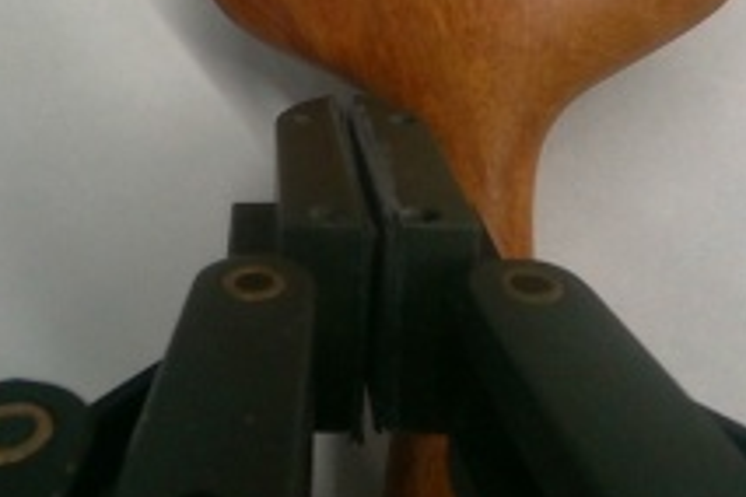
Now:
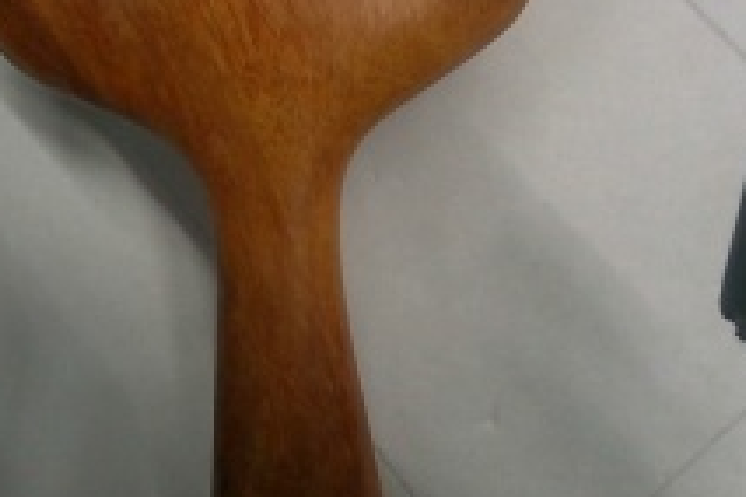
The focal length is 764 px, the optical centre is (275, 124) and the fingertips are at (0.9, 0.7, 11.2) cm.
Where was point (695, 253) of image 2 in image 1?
out of view
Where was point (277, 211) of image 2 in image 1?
[482, 171]
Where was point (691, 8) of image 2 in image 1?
out of view
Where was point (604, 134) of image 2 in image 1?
out of view
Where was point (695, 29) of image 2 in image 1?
out of view
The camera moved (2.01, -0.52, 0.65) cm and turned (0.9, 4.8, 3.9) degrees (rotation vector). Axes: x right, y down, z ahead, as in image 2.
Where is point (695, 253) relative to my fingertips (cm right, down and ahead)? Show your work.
Same point in image 1: out of view, so can't triangulate
Estimated depth ~ 12.8 cm
Right of the camera = (x - centre x) * depth / focal length = (695 - 275) * 12.8 / 764 = 7.0 cm
Down from the camera = (y - centre y) * depth / focal length = (253 - 124) * 12.8 / 764 = 2.2 cm
Offset = (right, down, depth) - fingertips = (7.0, 2.2, 12.8) - (0.9, 0.7, 11.2) = (6.1, 1.5, 1.6) cm
Would closing now pinch that exact spot? no
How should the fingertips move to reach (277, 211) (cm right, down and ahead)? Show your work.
Same point in image 1: (482, 171)
Lens distortion: small
Corrected for the turn = (482, 171) rotated by (-0.9, -4.8, -3.9) degrees = (418, 170)
Disparity in x = 418 - 277 = 141 px
Pixels from centre = 418 - 275 = 143 px
Depth = (focal length * move right - pixels from centre * move ahead) / disparity = (764 * 2.01 - 143 * 0.65) / 141 = (1535.64 - 92.95) / 141 = 1442.69 / 141 = 10.2 cm
Right of the camera = (x - centre x) * depth / focal length = (277 - 275) * 10.2 / 764 = 0.0 cm
Down from the camera = (y - centre y) * depth / focal length = (211 - 124) * 10.2 / 764 = 1.2 cm
Offset = (right, down, depth) - fingertips = (0.0, 1.2, 10.2) - (0.9, 0.7, 11.2) = (-0.9, 0.5, -1.0) cm
Would closing now pinch that exact spot? yes
